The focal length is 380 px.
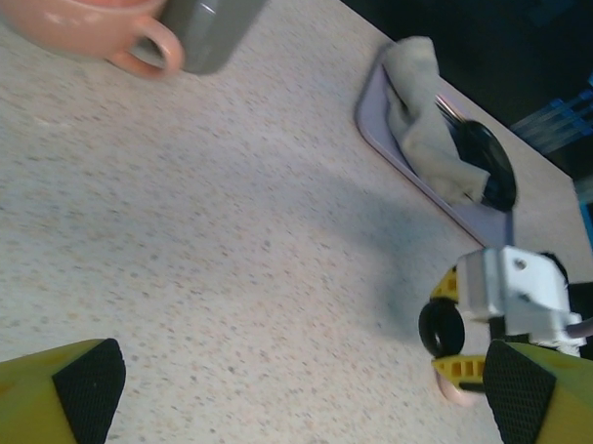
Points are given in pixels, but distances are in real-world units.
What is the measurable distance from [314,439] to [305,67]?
377mm

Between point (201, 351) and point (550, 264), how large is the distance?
23.4 centimetres

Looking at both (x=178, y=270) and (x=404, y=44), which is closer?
(x=178, y=270)

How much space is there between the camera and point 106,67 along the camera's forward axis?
0.301m

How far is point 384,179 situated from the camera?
449mm

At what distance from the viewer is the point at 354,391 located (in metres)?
0.322

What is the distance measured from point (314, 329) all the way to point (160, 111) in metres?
0.222

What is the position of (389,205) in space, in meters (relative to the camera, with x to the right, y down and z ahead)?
(0.106, -0.019, 0.436)

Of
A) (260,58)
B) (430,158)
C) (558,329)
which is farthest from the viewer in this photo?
(430,158)

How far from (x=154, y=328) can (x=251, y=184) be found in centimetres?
14.5

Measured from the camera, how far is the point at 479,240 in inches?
20.11

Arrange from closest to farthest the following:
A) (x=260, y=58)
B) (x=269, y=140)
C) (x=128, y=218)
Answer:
1. (x=128, y=218)
2. (x=269, y=140)
3. (x=260, y=58)

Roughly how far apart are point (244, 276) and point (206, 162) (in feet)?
0.333

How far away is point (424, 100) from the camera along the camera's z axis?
1.566 feet

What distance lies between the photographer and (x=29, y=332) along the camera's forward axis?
0.216 meters

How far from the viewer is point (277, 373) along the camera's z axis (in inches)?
11.42

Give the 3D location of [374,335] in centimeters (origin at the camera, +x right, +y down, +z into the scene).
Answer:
(7.3, 10.6, 35.7)

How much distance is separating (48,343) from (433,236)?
1.310 feet

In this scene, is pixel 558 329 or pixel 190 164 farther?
pixel 190 164

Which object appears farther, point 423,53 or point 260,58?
point 423,53

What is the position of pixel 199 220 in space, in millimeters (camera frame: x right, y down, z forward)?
(-76, -2, 299)

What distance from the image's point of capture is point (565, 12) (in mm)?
529

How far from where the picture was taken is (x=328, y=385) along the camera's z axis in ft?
1.018
